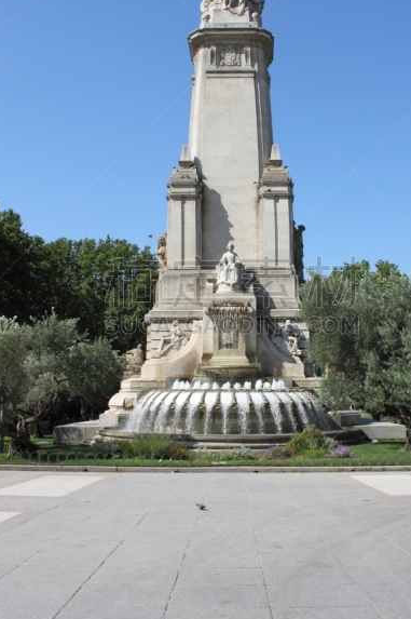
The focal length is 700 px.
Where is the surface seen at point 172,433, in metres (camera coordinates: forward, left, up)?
(21.98, 1.04, -3.86)

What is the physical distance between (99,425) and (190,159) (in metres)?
13.4

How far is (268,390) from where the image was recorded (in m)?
24.5

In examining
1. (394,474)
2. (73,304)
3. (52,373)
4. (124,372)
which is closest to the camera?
(394,474)

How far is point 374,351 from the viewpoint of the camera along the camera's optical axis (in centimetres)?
2282

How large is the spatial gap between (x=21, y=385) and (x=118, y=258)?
3961cm

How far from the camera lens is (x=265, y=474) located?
15.5 m

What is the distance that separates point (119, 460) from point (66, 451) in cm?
651

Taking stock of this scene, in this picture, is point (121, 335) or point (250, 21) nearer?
point (250, 21)

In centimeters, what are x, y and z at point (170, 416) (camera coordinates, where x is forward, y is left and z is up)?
(2272, 111, -343)

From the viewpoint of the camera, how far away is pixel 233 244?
31323 mm

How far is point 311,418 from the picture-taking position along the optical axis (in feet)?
76.3

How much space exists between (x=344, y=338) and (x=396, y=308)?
201cm

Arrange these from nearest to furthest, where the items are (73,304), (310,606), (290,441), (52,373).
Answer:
(310,606) → (290,441) → (52,373) → (73,304)

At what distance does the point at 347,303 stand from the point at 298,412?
416cm

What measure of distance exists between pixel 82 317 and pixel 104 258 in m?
7.36

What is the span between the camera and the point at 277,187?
31.8m

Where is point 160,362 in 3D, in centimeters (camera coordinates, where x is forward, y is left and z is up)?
(2869, 184, -215)

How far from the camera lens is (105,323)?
57.0 meters

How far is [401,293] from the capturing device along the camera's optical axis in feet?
77.2

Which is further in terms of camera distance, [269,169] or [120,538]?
[269,169]

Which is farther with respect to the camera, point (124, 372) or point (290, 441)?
point (124, 372)

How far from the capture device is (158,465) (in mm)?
16629
